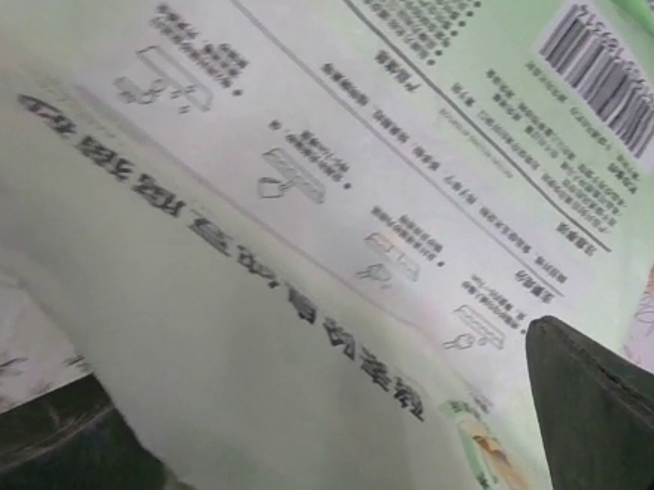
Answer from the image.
viewer distance to pixel <231, 140> (m):
0.195
viewer distance to pixel <452, 392> (m):
0.216
pixel <477, 294> depth (m):
0.228
dist pixel <222, 61> to pixel <231, 140> (m):
0.023
pixel <551, 274> depth (from camera) (m):
0.238
camera-to-pixel <318, 175> distance (m):
0.205
point-to-point distance pixel <477, 294>–pixel <452, 392> (m):
0.037
measured depth of pixel <550, 450> (m):
0.129
